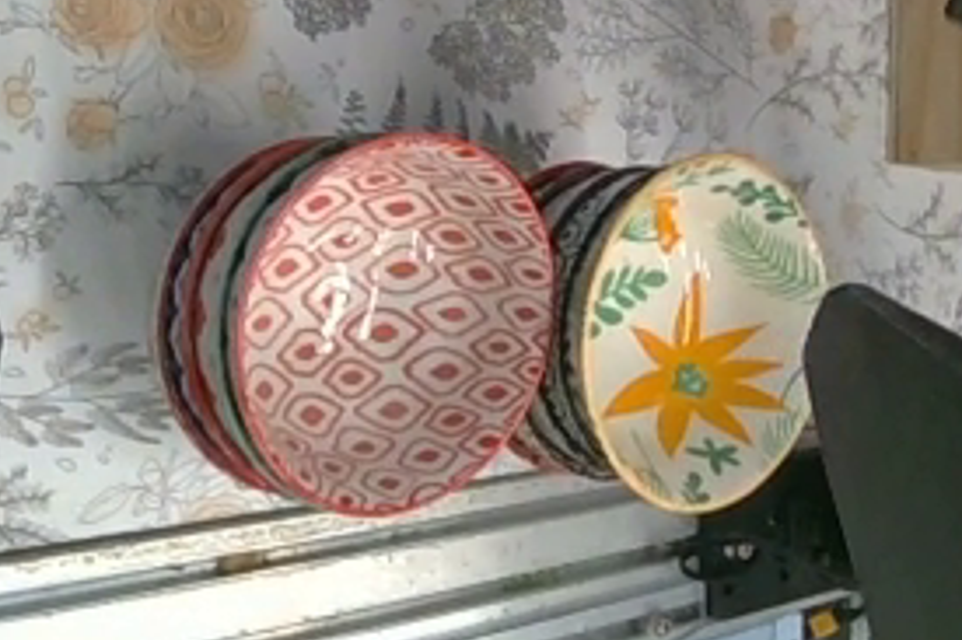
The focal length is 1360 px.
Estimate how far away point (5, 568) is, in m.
0.445
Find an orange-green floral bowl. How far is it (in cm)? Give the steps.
Position in the image: (704, 288)
Endpoints: (704, 155), (704, 512)
Apparent span = 512 - 155 = 357 px
Real span ≈ 12.4 cm
Distance from the camera = focal length * real span / apparent span = 1360 * 12.4 / 357 = 47.2 cm
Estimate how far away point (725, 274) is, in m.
0.519
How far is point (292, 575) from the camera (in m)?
0.508
